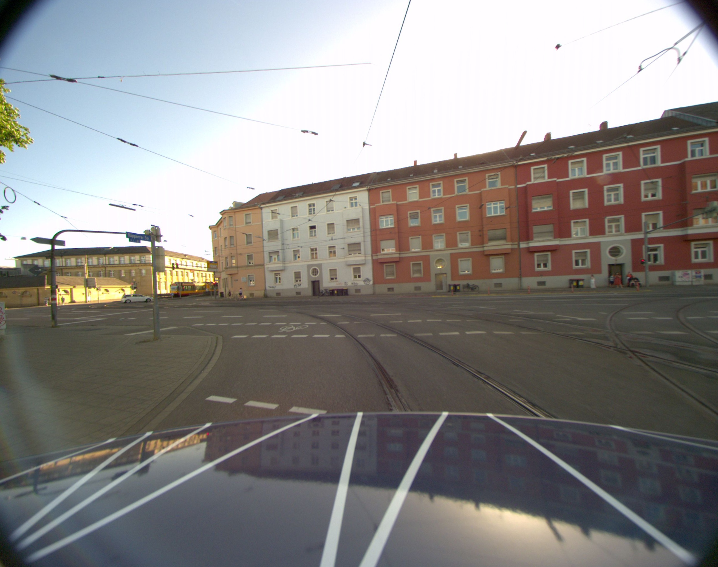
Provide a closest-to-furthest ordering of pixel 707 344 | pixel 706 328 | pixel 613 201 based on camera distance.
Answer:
pixel 707 344 → pixel 706 328 → pixel 613 201

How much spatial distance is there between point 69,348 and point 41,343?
256 cm

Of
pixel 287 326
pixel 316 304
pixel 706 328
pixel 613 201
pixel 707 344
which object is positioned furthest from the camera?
pixel 613 201

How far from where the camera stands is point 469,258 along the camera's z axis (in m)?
31.6

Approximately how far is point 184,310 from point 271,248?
18.9 meters

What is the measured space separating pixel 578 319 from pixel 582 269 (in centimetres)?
2608

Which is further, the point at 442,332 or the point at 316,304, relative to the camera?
the point at 316,304

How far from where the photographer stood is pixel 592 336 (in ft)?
20.9

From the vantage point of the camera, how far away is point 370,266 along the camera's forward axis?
1397 inches

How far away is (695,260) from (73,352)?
150ft

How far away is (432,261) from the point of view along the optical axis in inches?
1294

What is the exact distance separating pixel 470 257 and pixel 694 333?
26287mm

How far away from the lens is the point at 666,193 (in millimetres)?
25718

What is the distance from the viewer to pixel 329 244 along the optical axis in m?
37.3

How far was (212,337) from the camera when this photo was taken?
9.14 meters

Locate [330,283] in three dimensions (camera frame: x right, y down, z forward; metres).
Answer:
(-4.50, -0.37, 37.46)

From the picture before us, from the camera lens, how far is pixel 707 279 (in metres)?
24.9

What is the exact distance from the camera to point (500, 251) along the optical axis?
2993 centimetres

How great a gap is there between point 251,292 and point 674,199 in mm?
53291

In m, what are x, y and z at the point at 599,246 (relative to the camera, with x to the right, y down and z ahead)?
(26.08, -4.32, 27.52)

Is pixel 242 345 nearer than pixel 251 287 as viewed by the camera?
Yes

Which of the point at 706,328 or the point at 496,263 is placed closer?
the point at 706,328

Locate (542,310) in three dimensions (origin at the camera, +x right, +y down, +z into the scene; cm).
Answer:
(797, 106, 1101)
